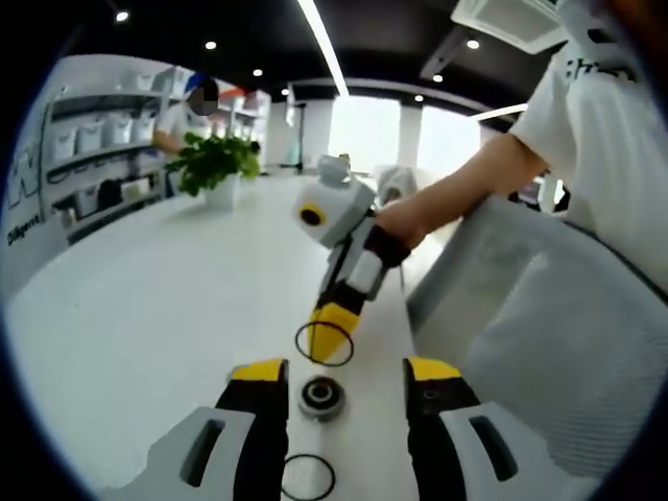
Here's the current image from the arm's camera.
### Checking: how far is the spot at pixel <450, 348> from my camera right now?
0.23 m.

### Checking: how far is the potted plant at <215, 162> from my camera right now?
0.62 m.

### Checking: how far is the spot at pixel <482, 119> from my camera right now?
3.83 m.

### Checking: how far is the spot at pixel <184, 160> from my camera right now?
0.59 m.

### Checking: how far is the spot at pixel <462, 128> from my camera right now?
4.06 m.

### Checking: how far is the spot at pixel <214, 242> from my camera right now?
0.46 m.

